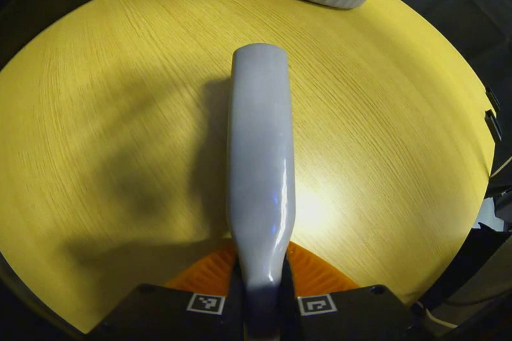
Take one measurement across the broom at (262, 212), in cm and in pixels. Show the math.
True span: about 3.1 cm
Edges: (228, 212), (295, 212)
Span in the image = 295 - 228 = 67 px
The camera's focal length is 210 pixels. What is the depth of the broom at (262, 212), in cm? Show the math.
Distance = focal length * true span / span in the image = 210 * 3.1 / 67 = 9.7 cm
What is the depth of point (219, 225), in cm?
13.0
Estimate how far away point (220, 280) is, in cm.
8.1
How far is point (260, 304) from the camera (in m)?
0.078
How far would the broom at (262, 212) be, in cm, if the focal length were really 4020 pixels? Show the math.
Distance = focal length * true span / span in the image = 4020 * 3.1 / 67 = 186.0 cm
